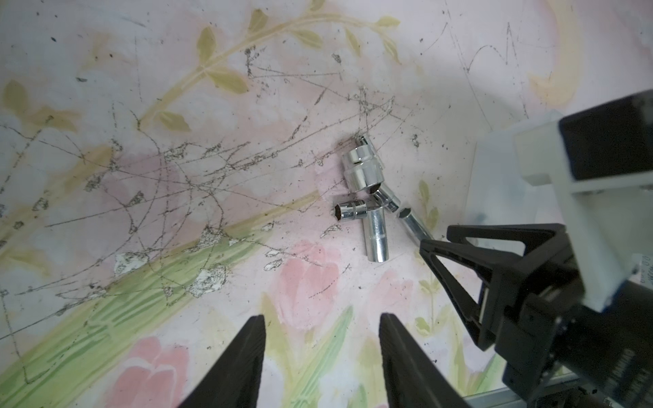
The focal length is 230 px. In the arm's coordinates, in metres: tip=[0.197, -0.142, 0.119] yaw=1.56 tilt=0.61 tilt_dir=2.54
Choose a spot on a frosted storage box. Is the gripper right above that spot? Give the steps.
Frosted storage box: at (495, 191)
Going straight down, the gripper lands at: (277, 266)
Error right in the image: about 0.268 m
Error up in the image: about 0.063 m
Image right, in the arm's axes = (cos(yaw), sin(yaw)) = (cos(1.56), sin(1.56)) = (0.011, 1.000)
Image up, in the arm's axes = (-sin(yaw), cos(yaw)) = (-1.000, 0.011)
Move = error right * image right + error up * image up = 0.268 * (0.011, 1.000) + 0.063 * (-1.000, 0.011) = (-0.060, 0.269) m
New position = tip + move = (0.197, -0.142) + (-0.060, 0.269) = (0.137, 0.127) m
Length of the move = sqrt((-0.060)^2 + 0.269^2) = 0.276 m
Lined up (within 0.02 m)? 0.276 >= 0.02, so no
